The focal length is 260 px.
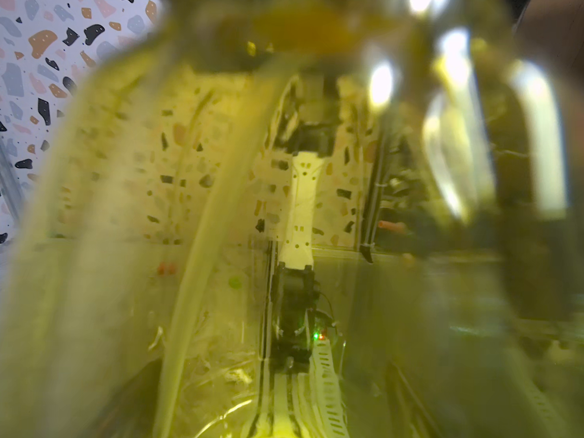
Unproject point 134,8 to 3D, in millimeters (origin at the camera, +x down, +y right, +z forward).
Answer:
(-431, -345, 569)

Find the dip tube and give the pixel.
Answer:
(202, 263)

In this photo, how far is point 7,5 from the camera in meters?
0.539

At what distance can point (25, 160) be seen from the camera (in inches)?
26.34

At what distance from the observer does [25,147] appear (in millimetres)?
657

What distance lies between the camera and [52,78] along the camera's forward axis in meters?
0.601

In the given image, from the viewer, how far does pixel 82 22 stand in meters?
0.567

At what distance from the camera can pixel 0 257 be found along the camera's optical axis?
0.605m

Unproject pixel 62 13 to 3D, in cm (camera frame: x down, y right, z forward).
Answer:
(-41.6, -49.8, 55.6)

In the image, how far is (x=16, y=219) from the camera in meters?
0.715

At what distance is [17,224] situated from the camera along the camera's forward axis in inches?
28.50
